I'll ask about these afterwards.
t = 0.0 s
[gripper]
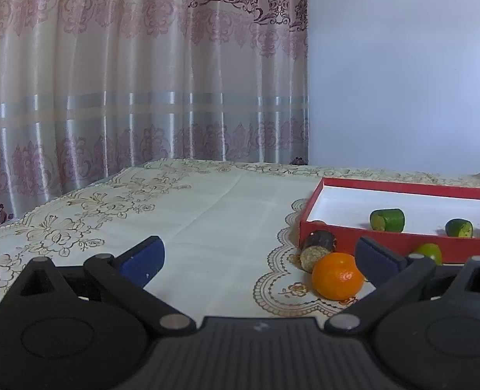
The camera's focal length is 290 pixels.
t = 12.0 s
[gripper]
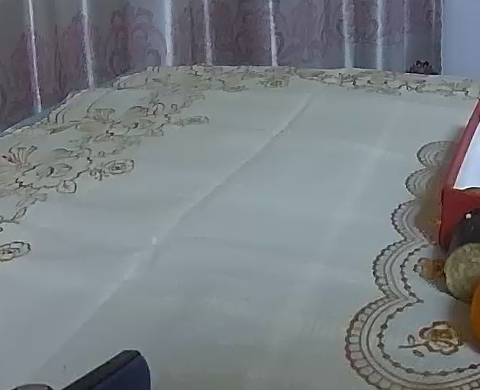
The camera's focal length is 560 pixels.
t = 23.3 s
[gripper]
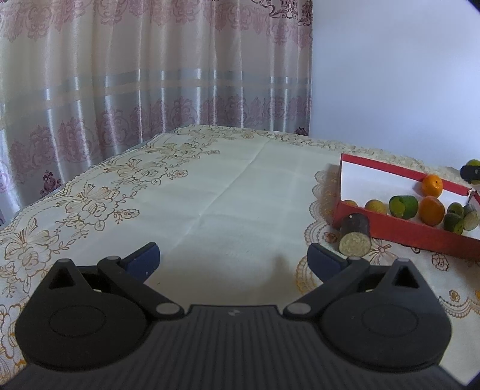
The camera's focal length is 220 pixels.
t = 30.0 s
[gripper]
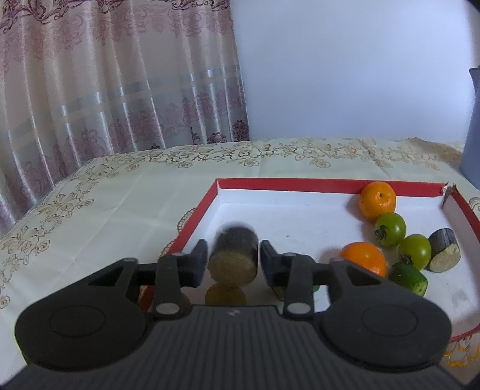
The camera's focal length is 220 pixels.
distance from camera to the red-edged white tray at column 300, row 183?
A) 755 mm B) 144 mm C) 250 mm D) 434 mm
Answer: C)
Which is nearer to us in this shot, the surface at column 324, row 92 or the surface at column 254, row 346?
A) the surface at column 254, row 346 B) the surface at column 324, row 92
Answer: A)
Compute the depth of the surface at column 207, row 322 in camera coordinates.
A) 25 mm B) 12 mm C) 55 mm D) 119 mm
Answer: C)
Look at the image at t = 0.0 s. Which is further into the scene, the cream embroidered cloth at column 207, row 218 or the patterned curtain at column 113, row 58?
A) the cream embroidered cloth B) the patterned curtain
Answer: B)
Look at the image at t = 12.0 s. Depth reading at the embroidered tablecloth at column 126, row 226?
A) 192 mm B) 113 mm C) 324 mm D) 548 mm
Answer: C)
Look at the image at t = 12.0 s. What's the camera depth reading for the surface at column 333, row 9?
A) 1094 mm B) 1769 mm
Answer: A)
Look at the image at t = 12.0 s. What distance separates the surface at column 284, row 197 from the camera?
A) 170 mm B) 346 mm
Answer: B)
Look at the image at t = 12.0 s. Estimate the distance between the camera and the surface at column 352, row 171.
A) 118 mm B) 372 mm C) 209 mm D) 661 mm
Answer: B)
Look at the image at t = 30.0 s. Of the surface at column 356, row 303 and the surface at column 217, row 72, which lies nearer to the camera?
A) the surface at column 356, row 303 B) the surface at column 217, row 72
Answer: A)
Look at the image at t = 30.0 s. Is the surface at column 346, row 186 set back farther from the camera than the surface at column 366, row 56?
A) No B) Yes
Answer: A)
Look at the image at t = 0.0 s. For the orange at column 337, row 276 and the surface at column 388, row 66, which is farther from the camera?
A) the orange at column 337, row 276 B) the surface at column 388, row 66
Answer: B)
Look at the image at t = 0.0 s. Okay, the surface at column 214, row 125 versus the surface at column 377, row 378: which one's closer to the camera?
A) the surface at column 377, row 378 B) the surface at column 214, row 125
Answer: A)
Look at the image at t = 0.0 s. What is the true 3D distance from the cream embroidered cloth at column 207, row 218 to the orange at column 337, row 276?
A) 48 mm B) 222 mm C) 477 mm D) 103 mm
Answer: B)
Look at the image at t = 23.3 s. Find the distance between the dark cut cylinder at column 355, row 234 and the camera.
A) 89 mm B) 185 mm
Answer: B)
